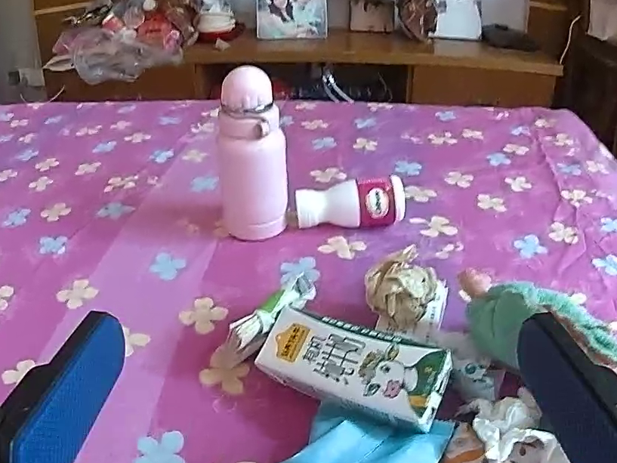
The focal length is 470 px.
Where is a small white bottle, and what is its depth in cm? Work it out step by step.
Position in the image: (358, 201)
Endpoints: (295, 210), (405, 199)
Span in pixels = sqrt((405 - 295)**2 + (210 - 199)**2) = 111 px
Actual span ~ 11.2 cm
Depth = focal length * actual span / span in pixels = 470 * 11.2 / 111 = 47.4 cm
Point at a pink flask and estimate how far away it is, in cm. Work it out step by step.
Position in the image: (253, 180)
Endpoints: (246, 65), (256, 240)
Span in pixels = sqrt((256 - 246)**2 + (240 - 65)**2) = 175 px
Actual span ~ 17.2 cm
Depth = focal length * actual span / span in pixels = 470 * 17.2 / 175 = 46.2 cm
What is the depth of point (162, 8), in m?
1.463
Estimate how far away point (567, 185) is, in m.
0.575
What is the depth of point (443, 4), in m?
1.634
